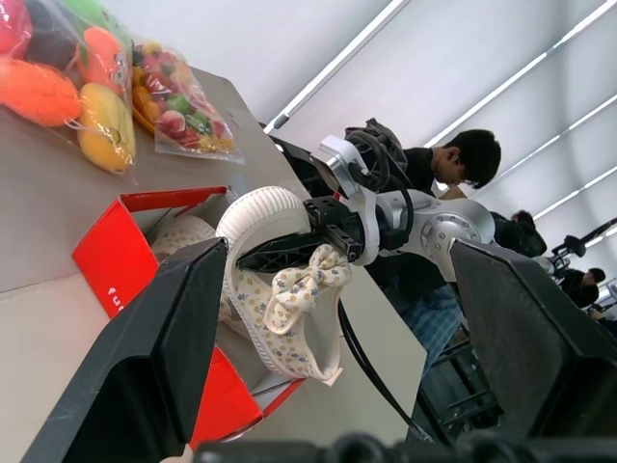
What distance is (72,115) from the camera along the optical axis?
34.2cm

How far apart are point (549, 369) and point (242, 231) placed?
223mm

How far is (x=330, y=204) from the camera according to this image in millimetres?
315

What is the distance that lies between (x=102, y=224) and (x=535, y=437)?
296mm

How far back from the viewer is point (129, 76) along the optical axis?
400 mm

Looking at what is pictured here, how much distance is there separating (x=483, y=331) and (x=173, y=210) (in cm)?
31.8

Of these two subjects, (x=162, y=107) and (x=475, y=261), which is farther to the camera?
(x=162, y=107)

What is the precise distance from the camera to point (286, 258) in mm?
292

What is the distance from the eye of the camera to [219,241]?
0.342 ft

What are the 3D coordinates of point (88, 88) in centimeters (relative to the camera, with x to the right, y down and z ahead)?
(-20.6, -13.6, 35.2)

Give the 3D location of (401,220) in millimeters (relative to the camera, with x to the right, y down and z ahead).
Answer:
(84, -12, 348)

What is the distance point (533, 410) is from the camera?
0.226 feet

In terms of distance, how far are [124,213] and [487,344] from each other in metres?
0.257

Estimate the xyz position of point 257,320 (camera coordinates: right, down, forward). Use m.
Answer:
(-0.038, 0.066, 0.287)

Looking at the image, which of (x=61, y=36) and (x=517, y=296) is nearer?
(x=517, y=296)

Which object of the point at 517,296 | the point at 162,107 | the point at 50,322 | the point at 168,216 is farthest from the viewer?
the point at 162,107

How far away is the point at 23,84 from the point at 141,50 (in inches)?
7.14

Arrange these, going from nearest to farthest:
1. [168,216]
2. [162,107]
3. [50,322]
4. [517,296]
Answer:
[517,296]
[50,322]
[168,216]
[162,107]

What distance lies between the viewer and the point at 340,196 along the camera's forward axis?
1.080 ft

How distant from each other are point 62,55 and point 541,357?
1.344ft

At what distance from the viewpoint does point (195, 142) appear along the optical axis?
47.9 centimetres

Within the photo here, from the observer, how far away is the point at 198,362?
0.078 meters

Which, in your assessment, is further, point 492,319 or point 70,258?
point 70,258
